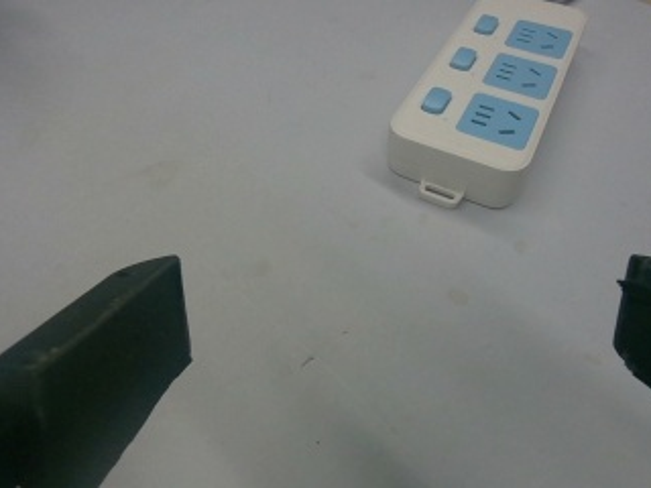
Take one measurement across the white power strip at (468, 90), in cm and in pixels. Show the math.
True span ≈ 7.0 cm
Endpoints: (425, 72), (545, 123)
Span in the image = √((545 - 425)² + (123 - 72)²) = 130 px
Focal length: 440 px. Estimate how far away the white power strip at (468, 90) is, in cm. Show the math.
Distance from the camera = focal length × true span / span in the image = 440 × 7.0 / 130 = 23.7 cm
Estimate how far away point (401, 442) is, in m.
0.160
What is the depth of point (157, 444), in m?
0.160
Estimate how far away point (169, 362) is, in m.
0.082
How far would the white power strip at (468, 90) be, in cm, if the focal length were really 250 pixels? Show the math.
Distance from the camera = focal length × true span / span in the image = 250 × 7.0 / 130 = 13.5 cm
